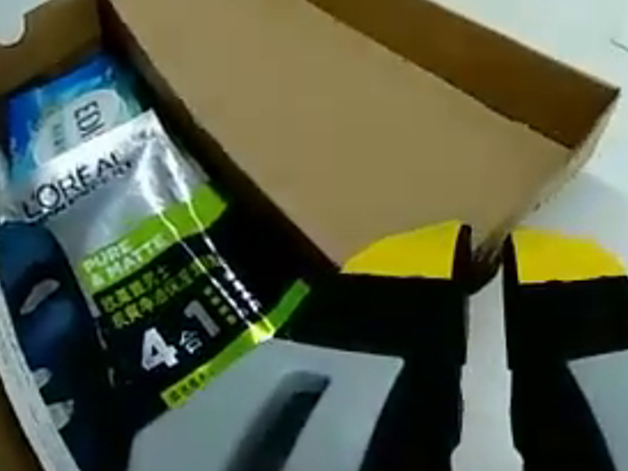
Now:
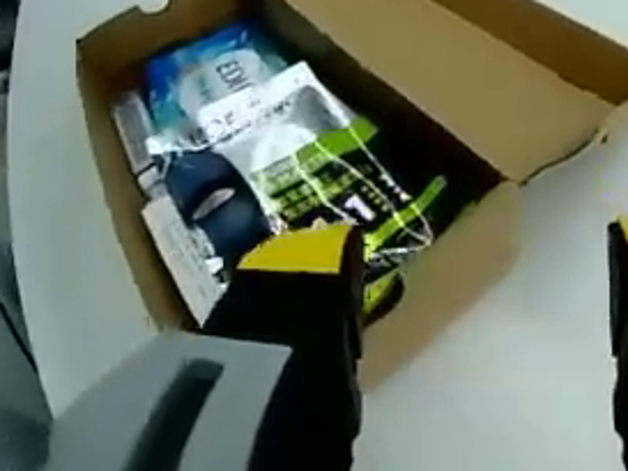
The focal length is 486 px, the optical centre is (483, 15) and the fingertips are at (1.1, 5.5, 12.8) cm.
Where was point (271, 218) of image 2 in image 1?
[99, 324]
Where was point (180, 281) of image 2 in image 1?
[11, 393]
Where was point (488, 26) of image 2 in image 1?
[395, 44]
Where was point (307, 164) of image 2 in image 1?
[140, 251]
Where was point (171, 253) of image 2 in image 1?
[0, 354]
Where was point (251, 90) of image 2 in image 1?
[98, 143]
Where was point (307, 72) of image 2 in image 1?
[154, 123]
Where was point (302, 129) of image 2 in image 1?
[144, 200]
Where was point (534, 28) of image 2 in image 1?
[452, 46]
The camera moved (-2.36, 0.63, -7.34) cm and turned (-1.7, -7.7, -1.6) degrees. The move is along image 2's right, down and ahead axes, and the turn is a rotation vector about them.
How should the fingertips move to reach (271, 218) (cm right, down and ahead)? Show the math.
Same point in image 1: (99, 324)
Lens distortion: too large to triangulate
Estimated depth ≈ 19.5 cm
Right of the camera ≈ -9.8 cm
Down from the camera ≈ 9.4 cm
From the fingertips = (right, down, depth) − fingertips = (-9.8, 9.4, 19.5) − (1.1, 5.5, 12.8) = (-10.9, 3.9, 6.7) cm
If I closed now, would that point be between the fingertips? no
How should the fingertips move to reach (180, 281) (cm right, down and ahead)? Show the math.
Same point in image 1: (11, 393)
Lens distortion: too large to triangulate
Estimated depth ≈ 16.1 cm
Right of the camera ≈ -13.5 cm
Down from the camera ≈ 11.9 cm
From the fingertips = (right, down, depth) − fingertips = (-13.5, 11.9, 16.1) − (1.1, 5.5, 12.8) = (-14.6, 6.4, 3.3) cm
If I closed now, would that point be between the fingertips? no
